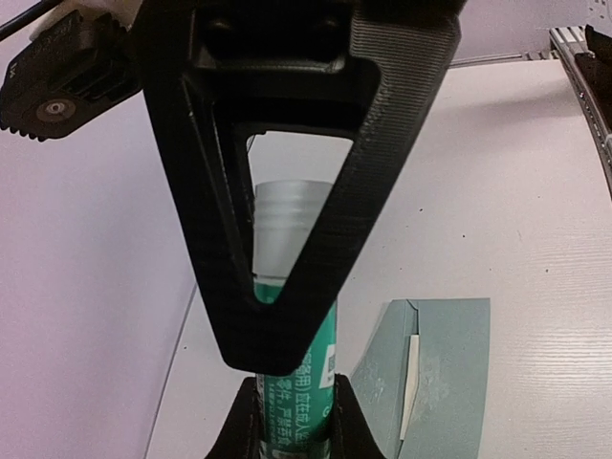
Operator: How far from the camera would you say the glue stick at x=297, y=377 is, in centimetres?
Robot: Its depth is about 6.8 cm.
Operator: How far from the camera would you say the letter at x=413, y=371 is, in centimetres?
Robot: Its depth is about 35.1 cm.
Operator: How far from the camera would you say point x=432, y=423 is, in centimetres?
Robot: Its depth is about 30.6 cm.
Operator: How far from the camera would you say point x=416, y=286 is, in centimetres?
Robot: Its depth is about 40.6 cm.
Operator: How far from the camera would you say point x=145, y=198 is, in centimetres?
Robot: Its depth is about 55.8 cm.
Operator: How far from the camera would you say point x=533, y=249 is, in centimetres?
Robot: Its depth is about 34.2 cm.
